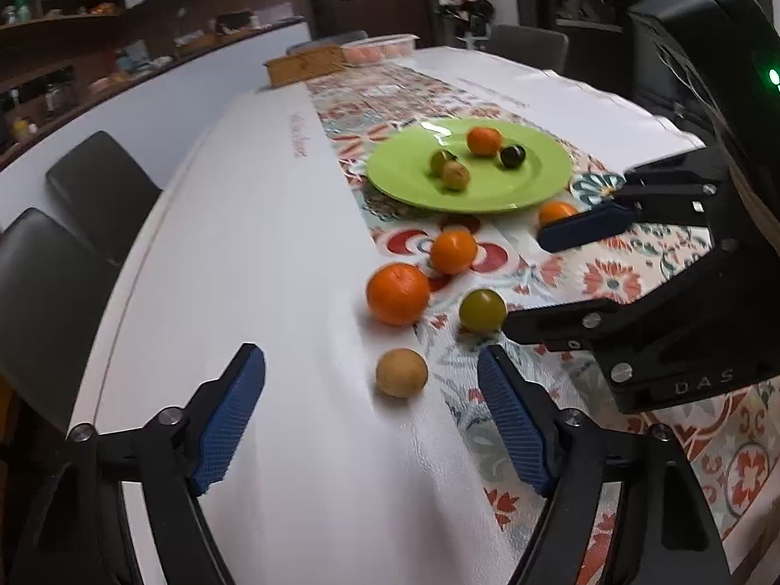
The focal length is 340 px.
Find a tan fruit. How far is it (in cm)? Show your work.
Pixel: (401, 372)
Edges: (375, 373), (428, 375)
Size in pixels = sqrt((428 - 375)^2 + (375 - 373)^2) = 53 px
Real size: about 2.8 cm
Distance = focal length * real size / size in pixels = 340 * 2.8 / 53 = 18.0 cm
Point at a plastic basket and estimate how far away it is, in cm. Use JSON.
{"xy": [380, 47], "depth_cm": 95.5}
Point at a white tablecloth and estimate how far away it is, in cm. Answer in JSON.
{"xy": [241, 237], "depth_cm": 33.6}
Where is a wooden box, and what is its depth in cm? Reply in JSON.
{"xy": [305, 65], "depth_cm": 97.1}
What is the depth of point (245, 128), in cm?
67.7
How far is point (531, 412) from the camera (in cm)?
7.6
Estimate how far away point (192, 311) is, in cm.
26.4
